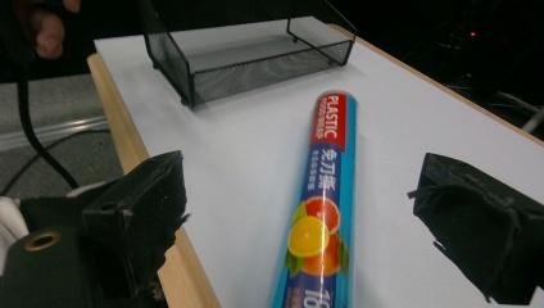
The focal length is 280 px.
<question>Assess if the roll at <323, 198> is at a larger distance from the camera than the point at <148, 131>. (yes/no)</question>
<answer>No.</answer>
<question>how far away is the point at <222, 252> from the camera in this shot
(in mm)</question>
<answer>245 mm.</answer>
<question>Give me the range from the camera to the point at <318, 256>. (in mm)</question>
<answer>190 mm.</answer>
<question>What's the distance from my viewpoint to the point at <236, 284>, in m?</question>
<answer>0.227 m.</answer>
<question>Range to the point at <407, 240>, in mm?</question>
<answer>276 mm.</answer>
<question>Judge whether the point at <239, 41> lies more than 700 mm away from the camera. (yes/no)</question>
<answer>No.</answer>
